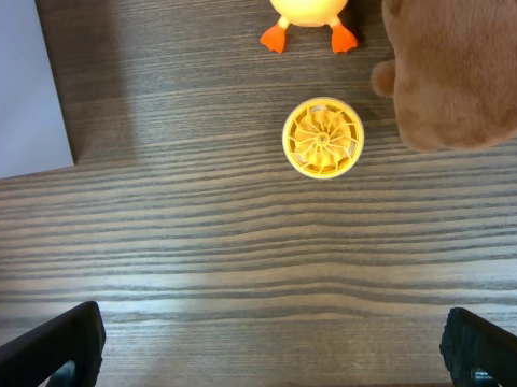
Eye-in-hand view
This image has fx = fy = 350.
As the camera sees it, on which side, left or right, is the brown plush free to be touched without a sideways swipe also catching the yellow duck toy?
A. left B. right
B.
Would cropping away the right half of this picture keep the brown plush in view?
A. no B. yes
A.
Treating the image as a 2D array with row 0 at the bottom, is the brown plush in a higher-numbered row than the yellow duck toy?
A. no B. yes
A.
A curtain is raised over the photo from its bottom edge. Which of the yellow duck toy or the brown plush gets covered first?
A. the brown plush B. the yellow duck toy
A.
